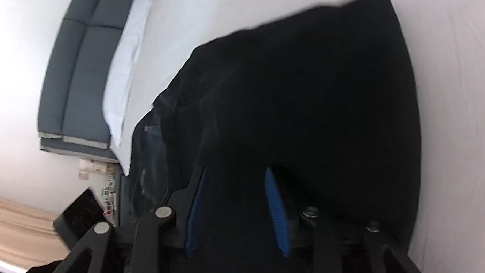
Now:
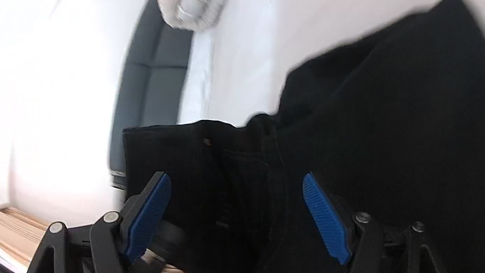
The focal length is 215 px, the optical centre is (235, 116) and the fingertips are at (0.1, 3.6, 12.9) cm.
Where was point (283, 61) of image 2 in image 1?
[205, 35]
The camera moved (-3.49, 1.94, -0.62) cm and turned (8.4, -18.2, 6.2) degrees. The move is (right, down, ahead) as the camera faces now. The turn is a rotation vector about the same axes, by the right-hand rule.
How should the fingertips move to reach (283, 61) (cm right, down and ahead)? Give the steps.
Match in image 1: (205, 35)
Lens distortion: too large to triangulate
Depth by eye: about 29.9 cm
Right of the camera: about 7.1 cm
Down from the camera: about -8.0 cm
Offset = (right, down, depth) - fingertips = (7.1, -8.0, 29.9) - (0.1, 3.6, 12.9) = (7.0, -11.6, 17.0) cm
Between the fingers? no
